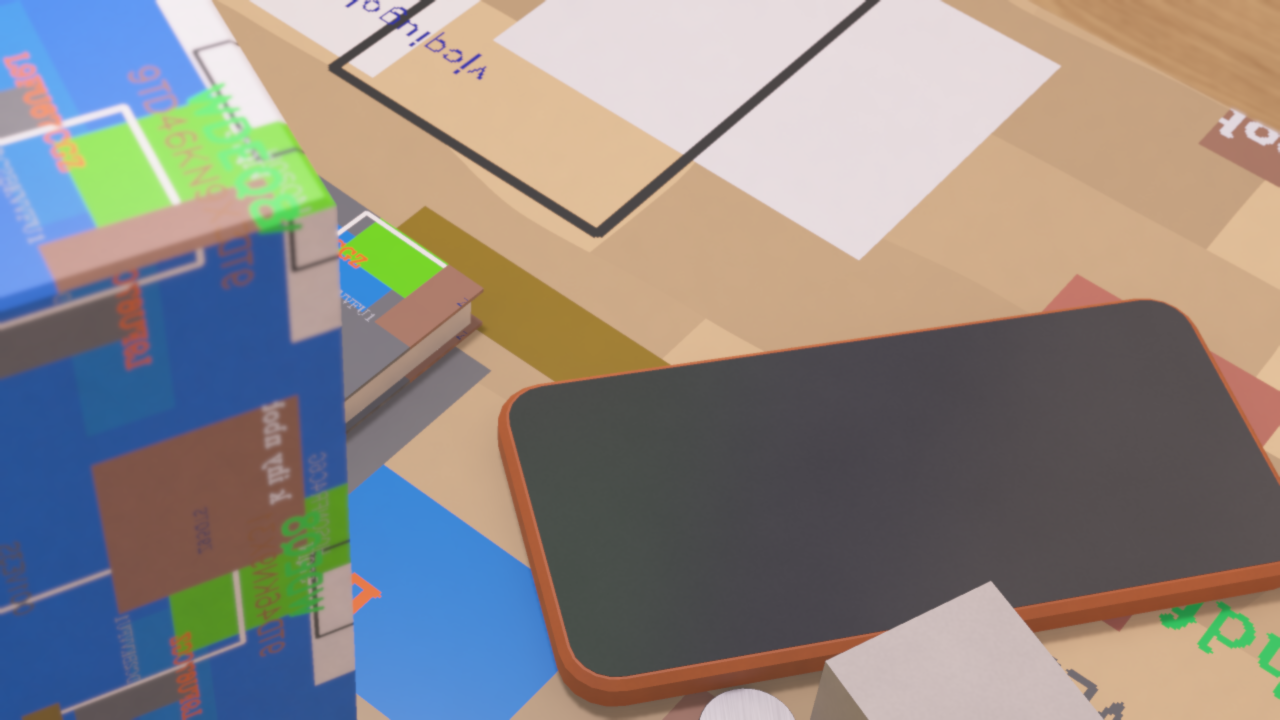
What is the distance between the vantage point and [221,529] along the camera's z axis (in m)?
0.22

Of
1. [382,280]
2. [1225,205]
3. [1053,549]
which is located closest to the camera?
[1053,549]

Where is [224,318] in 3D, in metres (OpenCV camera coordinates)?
(-0.038, -0.004, 0.196)

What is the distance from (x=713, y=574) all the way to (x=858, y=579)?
2.7cm

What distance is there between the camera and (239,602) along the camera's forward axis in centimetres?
23.0

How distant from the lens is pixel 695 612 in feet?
1.25

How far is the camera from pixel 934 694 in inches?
13.57

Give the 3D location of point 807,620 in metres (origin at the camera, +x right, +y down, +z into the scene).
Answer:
(0.030, 0.047, 0.383)

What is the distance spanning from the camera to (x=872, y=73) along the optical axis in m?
0.49

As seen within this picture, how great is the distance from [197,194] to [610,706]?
20.3cm

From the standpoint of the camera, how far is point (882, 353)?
427 millimetres

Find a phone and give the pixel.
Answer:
[882,493]

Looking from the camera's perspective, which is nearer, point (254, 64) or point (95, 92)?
point (95, 92)

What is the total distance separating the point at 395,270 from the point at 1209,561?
168 mm

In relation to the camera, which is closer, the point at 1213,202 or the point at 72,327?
the point at 72,327

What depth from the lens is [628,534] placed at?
39.3 cm

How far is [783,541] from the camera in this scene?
1.294 ft

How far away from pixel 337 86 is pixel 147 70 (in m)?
0.28
